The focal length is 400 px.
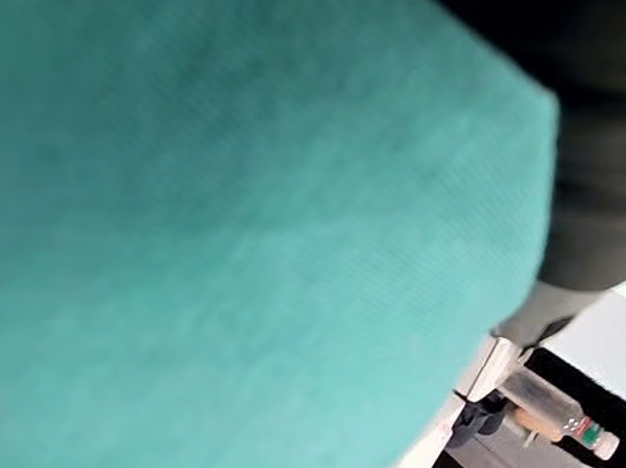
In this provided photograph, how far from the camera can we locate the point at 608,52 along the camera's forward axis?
0.163ft

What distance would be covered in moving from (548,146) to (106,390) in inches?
2.56

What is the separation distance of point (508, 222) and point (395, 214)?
0.065ft

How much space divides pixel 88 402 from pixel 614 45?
79 mm

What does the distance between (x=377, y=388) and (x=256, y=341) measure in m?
0.02

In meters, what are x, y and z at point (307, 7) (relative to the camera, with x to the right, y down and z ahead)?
(0.000, -0.025, 0.044)

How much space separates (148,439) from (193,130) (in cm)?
3.7

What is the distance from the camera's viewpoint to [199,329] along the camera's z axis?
1.94 inches

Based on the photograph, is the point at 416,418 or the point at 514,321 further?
the point at 514,321

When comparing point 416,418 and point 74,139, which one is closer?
point 74,139

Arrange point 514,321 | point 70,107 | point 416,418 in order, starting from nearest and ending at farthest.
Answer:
point 70,107 < point 416,418 < point 514,321

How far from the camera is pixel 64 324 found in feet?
0.15

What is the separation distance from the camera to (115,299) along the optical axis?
0.154 feet

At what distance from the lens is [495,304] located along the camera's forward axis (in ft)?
0.21

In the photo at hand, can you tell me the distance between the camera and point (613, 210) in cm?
6.4

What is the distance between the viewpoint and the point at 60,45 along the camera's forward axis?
4.3cm

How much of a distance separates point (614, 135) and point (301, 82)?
47 millimetres

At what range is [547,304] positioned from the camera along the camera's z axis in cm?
8.9

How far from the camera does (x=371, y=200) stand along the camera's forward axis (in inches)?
1.97

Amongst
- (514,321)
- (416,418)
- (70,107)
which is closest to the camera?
(70,107)

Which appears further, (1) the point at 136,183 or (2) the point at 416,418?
(2) the point at 416,418

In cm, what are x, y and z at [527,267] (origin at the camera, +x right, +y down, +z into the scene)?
(3.6, 0.6, 6.3)

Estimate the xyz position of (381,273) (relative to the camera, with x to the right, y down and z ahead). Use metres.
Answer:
(0.009, 0.005, 0.053)
